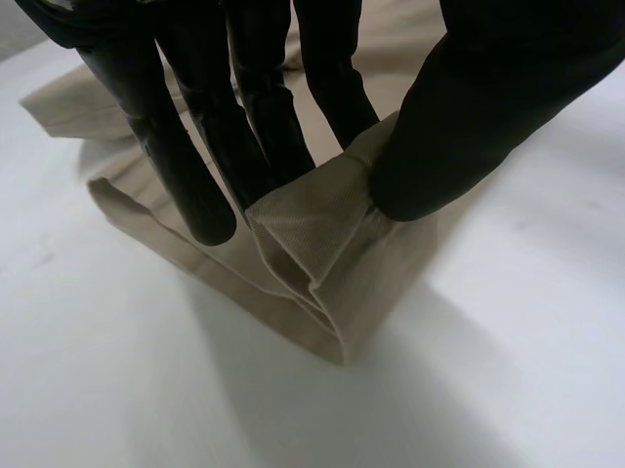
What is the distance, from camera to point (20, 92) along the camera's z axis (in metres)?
0.492

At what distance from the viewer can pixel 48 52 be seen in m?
0.587
